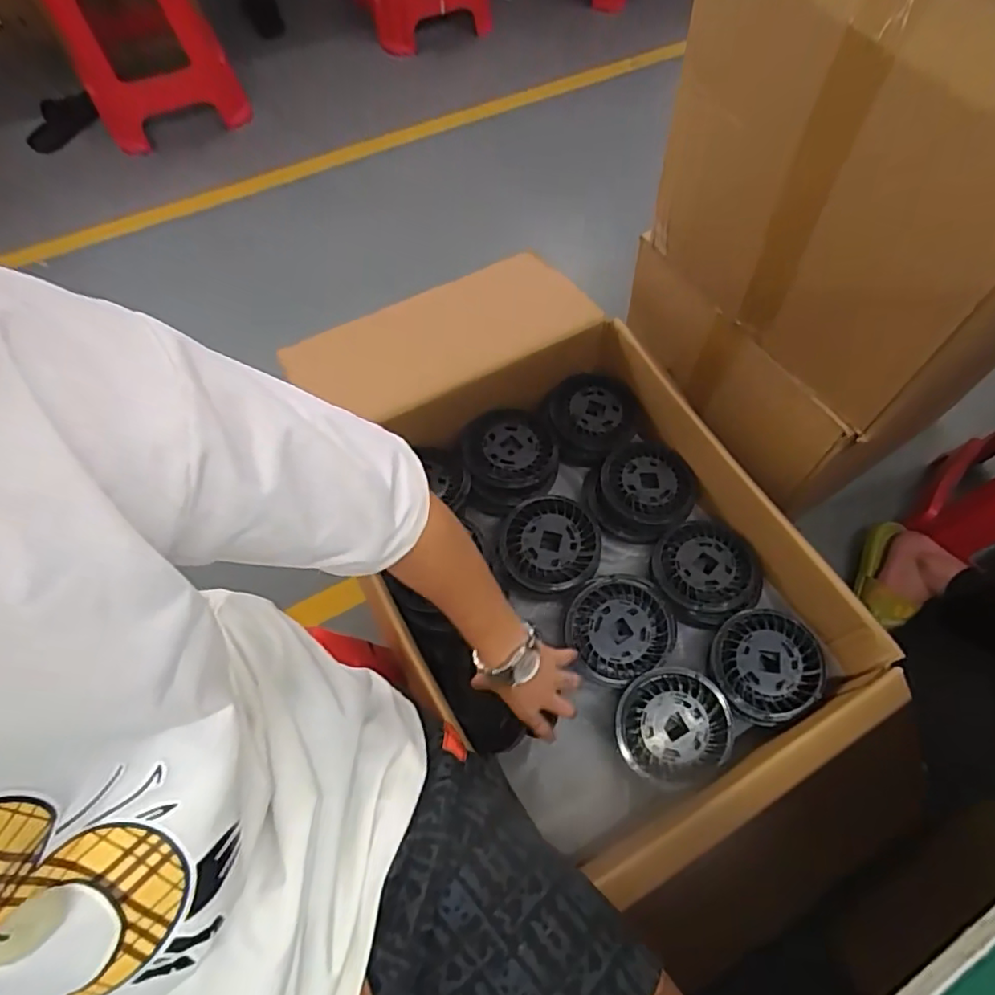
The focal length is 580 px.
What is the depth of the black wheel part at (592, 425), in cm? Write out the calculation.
Endpoints: (544, 413), (639, 413)
True size ≈ 14.4 cm
Size in pixels = 639 - 544 = 95 px
Distance from the camera = focal length · true size / size in pixels = 580 · 14.4 / 95 = 87.9 cm
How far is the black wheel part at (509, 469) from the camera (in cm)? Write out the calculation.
Endpoints: (504, 409), (504, 515)
True size ≈ 15.3 cm
Size in pixels = 515 - 409 = 106 px
Distance from the camera = focal length · true size / size in pixels = 580 · 15.3 / 106 = 83.7 cm
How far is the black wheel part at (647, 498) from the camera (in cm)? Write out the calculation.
Endpoints: (598, 525), (683, 460)
True size ≈ 15.3 cm
Size in pixels = √((683 - 598)² + (525 - 460)²) = 107 px
Distance from the camera = focal length · true size / size in pixels = 580 · 15.3 / 107 = 82.9 cm
